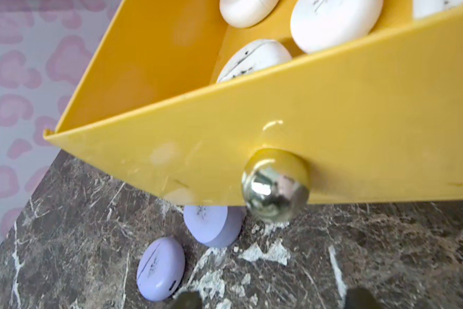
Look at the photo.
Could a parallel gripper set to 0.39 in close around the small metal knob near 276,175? No.
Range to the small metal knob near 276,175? Estimated at 11 cm.
